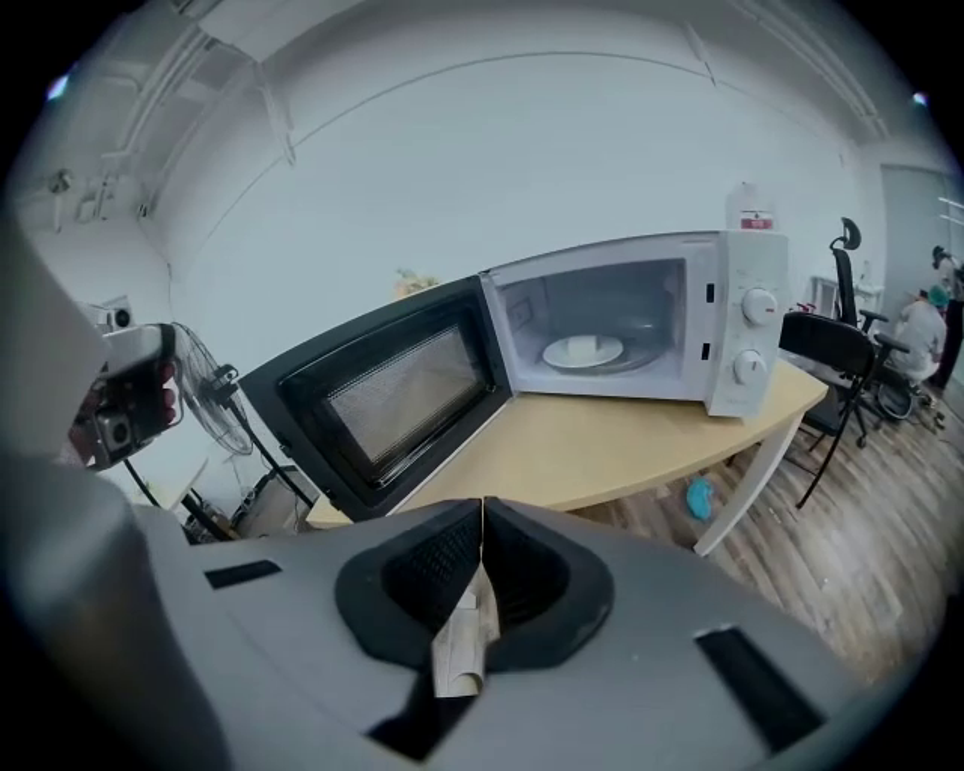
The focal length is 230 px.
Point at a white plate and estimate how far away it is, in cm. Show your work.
Position in the image: (577, 351)
Endpoints: (543, 352), (621, 352)
Apparent size = 621 - 543 = 78 px
Real size ≈ 14.9 cm
Distance from the camera = focal length × real size / apparent size = 230 × 14.9 / 78 = 43.9 cm
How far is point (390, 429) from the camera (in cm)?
28.0
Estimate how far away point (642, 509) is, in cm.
77.1
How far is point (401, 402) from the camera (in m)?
0.290
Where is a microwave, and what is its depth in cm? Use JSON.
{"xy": [372, 402], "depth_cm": 25.9}
